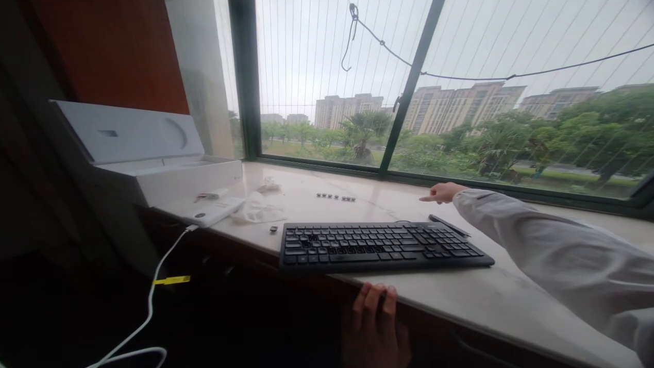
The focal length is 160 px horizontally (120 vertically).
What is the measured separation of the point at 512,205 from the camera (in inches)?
11.85

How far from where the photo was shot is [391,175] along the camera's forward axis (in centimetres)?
88.9

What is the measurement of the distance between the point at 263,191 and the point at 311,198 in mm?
194

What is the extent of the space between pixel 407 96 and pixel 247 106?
911 mm

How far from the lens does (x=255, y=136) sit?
1089 mm

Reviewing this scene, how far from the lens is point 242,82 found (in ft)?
3.00

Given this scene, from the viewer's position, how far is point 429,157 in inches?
185.48

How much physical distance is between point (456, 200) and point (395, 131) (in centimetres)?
56.3

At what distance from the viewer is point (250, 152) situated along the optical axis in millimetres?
1126

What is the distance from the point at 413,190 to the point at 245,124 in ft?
3.84

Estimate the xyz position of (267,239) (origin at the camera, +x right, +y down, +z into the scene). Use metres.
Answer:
(-0.132, 0.161, 0.346)

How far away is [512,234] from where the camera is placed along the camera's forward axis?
0.28 meters

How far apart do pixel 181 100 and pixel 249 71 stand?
54.6 centimetres

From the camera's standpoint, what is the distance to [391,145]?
2.686ft

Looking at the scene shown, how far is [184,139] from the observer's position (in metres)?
0.63

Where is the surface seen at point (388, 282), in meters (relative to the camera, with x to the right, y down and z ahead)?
(0.098, 0.212, 0.268)

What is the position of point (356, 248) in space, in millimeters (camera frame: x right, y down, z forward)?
(58, 171, 327)

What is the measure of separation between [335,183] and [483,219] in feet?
1.75
